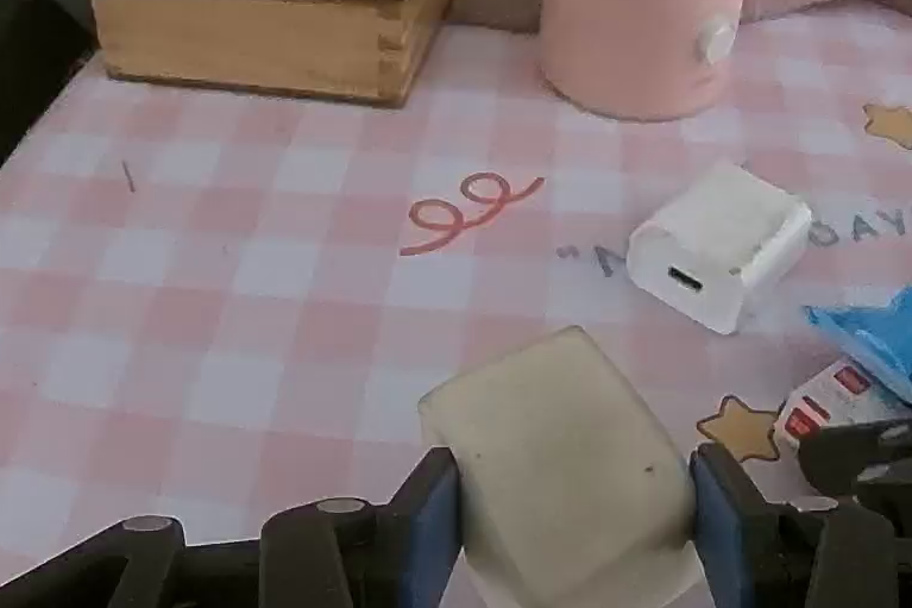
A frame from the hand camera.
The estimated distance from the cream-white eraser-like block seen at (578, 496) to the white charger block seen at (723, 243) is 15.5 centimetres.
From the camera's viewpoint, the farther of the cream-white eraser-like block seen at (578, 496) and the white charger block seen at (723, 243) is the white charger block.
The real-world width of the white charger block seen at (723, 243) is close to 5.5 centimetres.
